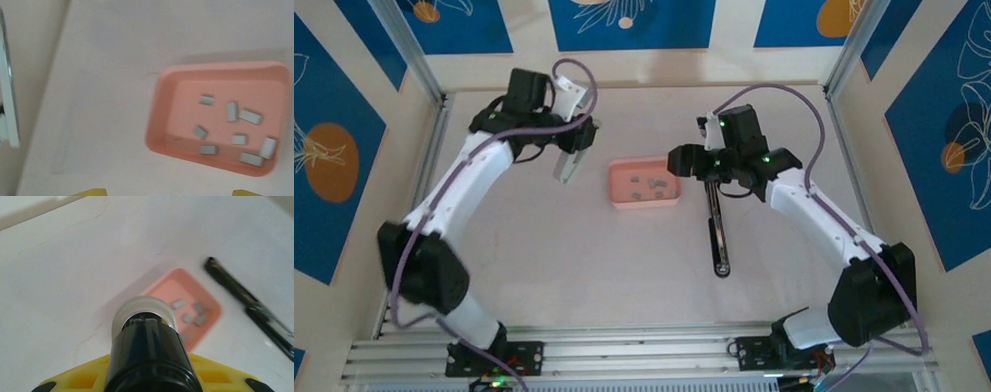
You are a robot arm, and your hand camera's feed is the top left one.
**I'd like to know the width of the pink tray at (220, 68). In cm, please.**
Roughly 18.4 centimeters

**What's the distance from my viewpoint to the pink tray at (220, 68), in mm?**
Roughly 275 millimeters

